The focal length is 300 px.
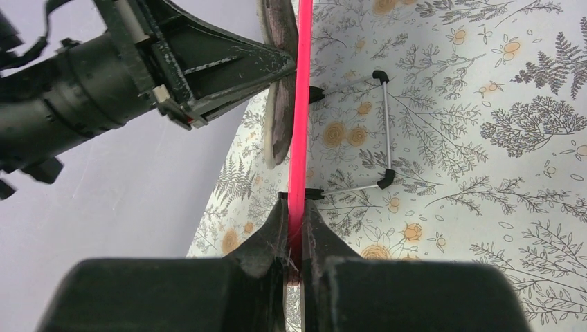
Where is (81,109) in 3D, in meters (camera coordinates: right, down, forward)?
(-0.138, -0.039, 0.191)

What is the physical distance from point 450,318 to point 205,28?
0.222m

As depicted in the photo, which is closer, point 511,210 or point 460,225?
point 511,210

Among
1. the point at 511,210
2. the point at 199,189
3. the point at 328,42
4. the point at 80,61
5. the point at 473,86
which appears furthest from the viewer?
the point at 199,189

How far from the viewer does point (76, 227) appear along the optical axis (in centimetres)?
51.0

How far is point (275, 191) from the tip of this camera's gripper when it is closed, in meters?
0.329

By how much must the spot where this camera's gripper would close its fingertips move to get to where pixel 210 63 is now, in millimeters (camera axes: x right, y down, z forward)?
(-57, -90, 53)

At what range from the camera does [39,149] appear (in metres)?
0.196

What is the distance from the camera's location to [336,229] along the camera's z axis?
38.0 centimetres

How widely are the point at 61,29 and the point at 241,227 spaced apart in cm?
39.8

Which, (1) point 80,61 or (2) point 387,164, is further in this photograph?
(2) point 387,164

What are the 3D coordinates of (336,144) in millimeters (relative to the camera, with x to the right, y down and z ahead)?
(55, -35, 416)

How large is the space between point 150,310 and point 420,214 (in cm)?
31.9

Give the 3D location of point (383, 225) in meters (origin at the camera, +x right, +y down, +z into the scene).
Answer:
(0.099, 0.064, 0.337)

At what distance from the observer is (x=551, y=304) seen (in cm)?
22.7

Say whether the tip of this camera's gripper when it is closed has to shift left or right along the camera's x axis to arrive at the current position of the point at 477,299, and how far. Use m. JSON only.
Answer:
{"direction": "right", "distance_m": 0.020}

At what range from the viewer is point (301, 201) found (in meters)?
0.117

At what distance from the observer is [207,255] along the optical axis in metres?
0.561

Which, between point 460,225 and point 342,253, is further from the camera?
point 460,225

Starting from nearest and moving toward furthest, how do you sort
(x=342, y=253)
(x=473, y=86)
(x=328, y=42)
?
(x=342, y=253) → (x=473, y=86) → (x=328, y=42)

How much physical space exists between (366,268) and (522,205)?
0.292 meters

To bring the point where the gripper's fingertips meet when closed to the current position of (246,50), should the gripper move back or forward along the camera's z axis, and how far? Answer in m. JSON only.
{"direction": "forward", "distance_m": 0.064}

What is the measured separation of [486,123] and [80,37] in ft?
1.821

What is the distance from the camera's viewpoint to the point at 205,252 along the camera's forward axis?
0.568 m

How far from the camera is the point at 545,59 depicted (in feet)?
0.892

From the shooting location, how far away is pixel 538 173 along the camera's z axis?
25.4 cm

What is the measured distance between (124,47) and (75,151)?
394mm
